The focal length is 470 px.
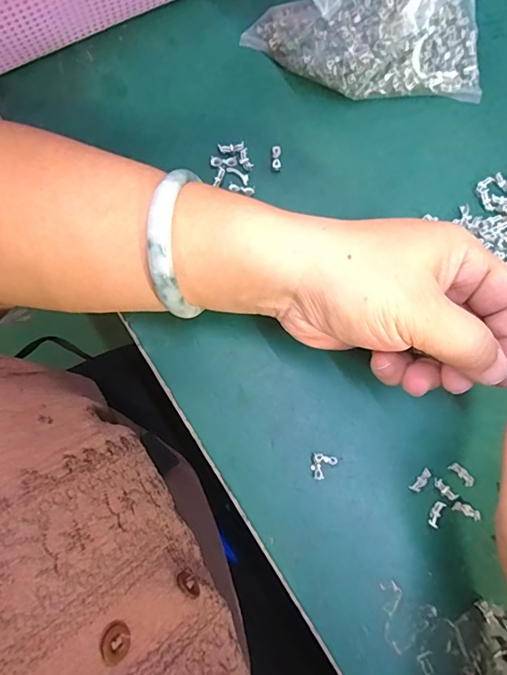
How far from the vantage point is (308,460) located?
0.800 feet

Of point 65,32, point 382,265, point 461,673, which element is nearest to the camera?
point 382,265

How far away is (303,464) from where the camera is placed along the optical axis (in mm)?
243

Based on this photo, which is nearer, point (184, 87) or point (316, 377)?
point (316, 377)

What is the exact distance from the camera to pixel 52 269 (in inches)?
8.27

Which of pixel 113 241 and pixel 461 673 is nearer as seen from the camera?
pixel 113 241

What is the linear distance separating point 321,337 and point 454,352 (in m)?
0.056

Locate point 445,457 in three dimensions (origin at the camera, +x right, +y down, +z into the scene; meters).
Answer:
(0.100, 0.062, 0.244)

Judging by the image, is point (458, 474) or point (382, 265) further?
point (458, 474)

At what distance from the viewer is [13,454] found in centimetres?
17.2

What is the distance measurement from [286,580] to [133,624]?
83 mm

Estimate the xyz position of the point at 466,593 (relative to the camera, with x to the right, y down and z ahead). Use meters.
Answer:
(0.106, 0.127, 0.232)

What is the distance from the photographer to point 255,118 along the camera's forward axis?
0.929ft

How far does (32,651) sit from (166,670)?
0.057 metres

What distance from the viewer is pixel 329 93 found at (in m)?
0.288

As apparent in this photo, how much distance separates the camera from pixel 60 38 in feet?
0.909

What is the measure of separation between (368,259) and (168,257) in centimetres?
8.2

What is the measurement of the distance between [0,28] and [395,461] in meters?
0.304

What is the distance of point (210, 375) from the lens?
253 millimetres

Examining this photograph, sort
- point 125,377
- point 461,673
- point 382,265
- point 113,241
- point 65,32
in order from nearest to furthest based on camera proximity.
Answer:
1. point 382,265
2. point 113,241
3. point 461,673
4. point 65,32
5. point 125,377

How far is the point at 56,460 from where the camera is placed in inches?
7.21

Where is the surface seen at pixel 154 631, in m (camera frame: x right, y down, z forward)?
(-0.040, 0.118, 0.187)

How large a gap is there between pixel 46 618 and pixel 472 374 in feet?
0.595
